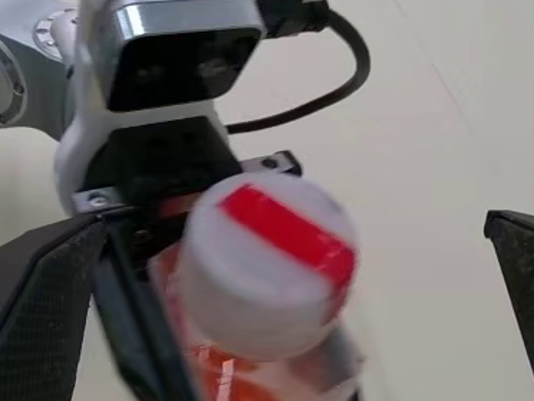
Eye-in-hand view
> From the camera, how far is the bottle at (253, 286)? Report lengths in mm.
110mm.
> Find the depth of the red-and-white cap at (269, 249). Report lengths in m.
0.12m.
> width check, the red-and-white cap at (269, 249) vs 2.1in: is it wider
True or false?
False.
